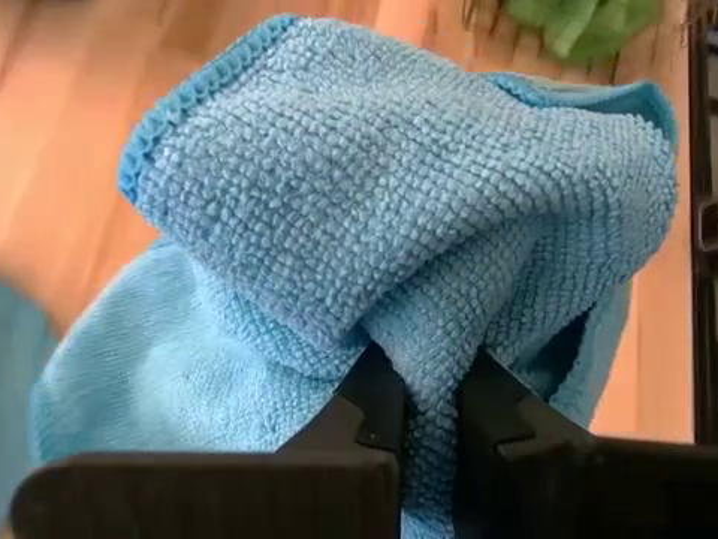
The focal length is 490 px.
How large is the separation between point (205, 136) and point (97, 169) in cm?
34.2

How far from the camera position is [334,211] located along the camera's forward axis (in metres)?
0.082

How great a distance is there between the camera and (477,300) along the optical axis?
8.3cm

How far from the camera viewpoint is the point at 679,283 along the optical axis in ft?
1.361

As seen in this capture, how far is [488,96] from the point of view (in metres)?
0.093

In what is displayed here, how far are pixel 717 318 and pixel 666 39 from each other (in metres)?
0.292

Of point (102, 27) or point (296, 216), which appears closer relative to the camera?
point (296, 216)

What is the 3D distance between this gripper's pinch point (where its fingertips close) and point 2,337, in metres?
0.323

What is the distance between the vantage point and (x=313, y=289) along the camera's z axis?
0.084 metres

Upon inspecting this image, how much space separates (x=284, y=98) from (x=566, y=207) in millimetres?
52

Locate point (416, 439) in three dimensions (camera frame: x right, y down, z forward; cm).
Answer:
(0.9, 2.7, 7.7)

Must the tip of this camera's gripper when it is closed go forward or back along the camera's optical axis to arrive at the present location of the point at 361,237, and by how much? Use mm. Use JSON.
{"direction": "back", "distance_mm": 28}

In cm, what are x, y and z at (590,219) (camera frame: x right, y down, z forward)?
(4.1, -0.9, 8.4)

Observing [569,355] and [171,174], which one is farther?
[569,355]

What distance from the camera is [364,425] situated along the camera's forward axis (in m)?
0.064

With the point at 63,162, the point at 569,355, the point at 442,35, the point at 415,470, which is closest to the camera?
the point at 415,470

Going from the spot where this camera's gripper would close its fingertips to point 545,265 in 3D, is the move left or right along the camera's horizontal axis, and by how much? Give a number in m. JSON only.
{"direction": "right", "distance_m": 0.022}

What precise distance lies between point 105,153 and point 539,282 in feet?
1.234

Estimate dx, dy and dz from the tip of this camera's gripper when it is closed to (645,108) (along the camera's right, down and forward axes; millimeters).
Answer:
(61, -62, 14)

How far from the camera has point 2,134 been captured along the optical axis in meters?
0.369

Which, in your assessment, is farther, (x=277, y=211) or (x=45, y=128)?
(x=45, y=128)

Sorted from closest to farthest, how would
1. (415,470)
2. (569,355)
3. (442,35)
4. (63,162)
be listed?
1. (415,470)
2. (569,355)
3. (63,162)
4. (442,35)

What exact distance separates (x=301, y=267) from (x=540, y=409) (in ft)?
0.145

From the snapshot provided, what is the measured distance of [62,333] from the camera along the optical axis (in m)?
0.336

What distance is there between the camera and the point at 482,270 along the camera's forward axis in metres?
0.083

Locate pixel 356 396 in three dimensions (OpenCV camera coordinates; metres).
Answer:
(0.000, 0.019, 0.073)

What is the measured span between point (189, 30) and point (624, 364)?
0.458 meters
